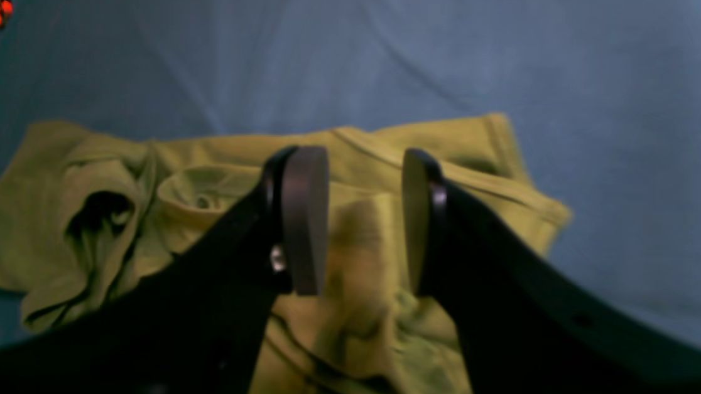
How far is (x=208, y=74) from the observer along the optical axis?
0.264 m

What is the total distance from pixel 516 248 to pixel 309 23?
22.3 centimetres

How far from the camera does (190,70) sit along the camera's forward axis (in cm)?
27.1

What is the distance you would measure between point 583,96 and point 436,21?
0.093 m

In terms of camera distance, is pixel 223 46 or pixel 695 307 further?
pixel 223 46

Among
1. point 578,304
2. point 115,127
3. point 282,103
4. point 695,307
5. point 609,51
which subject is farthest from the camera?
point 115,127

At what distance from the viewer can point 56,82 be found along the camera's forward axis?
334 millimetres

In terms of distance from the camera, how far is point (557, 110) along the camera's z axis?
171 millimetres

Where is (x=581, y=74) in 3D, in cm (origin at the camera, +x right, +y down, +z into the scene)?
(11.9, -6.3, 17.0)

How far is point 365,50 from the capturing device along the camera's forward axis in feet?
0.716

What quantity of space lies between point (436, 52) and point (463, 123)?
5.4 cm

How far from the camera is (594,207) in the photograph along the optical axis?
15.8cm

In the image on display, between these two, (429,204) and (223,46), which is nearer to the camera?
(429,204)

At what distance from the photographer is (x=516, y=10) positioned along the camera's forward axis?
0.188 metres

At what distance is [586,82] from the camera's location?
0.169 m

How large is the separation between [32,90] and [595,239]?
0.484 metres

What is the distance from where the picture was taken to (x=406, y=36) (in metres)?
0.210

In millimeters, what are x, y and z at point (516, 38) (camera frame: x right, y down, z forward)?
(92, -88, 186)

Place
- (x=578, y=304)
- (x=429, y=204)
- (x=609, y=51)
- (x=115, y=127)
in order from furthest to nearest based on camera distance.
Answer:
1. (x=115, y=127)
2. (x=609, y=51)
3. (x=429, y=204)
4. (x=578, y=304)

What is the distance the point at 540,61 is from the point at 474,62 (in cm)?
3.4

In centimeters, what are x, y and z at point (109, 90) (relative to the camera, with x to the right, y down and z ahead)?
(-20.9, -9.3, 30.3)

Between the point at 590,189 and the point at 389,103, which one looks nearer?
the point at 590,189

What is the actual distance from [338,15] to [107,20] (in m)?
0.243
